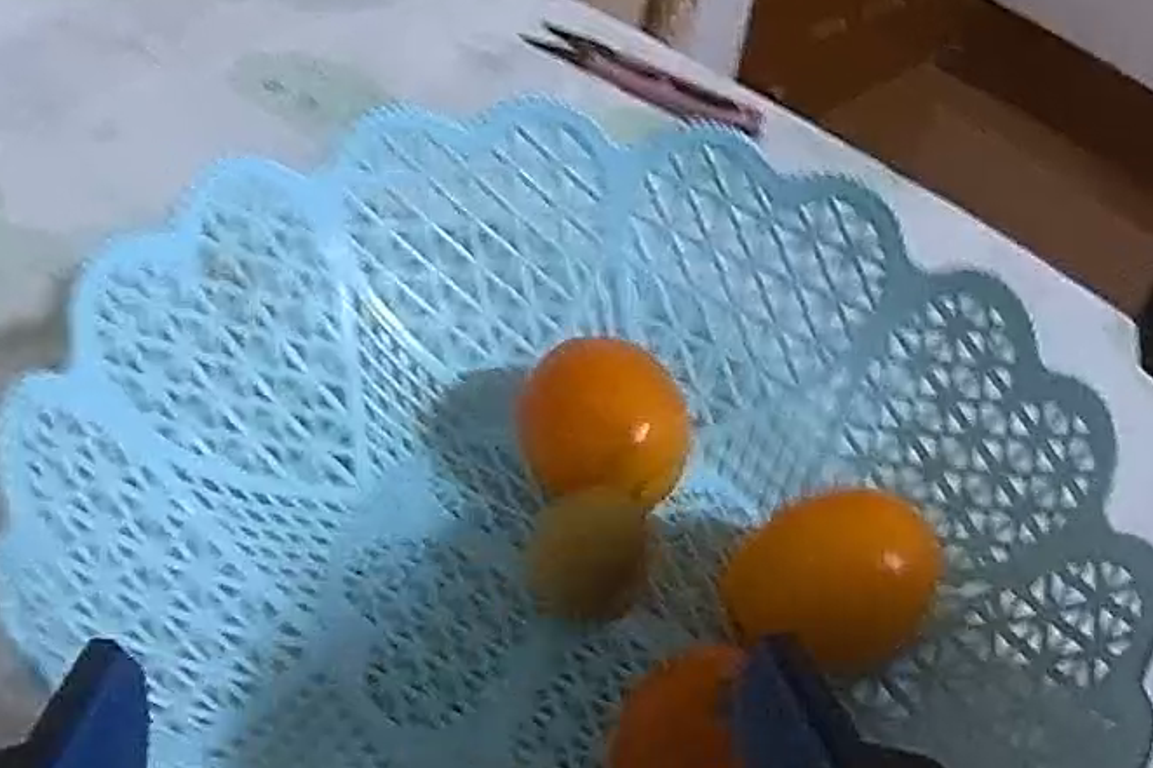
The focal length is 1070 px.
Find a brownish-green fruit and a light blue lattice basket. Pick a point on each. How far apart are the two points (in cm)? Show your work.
Brownish-green fruit: pixel (589, 554), depth ≈ 20.8 cm
Light blue lattice basket: pixel (281, 446), depth ≈ 23.3 cm
Gap across the image ≈ 6.7 cm
Depth gap = 23.3 - 20.8 = 2.5 cm
Distance = √(gap across the image² + depth gap²) = √(6.7² + 2.5²) = 7.2 cm
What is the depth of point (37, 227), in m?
0.302
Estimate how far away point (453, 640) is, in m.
0.210
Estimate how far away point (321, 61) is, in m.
0.382
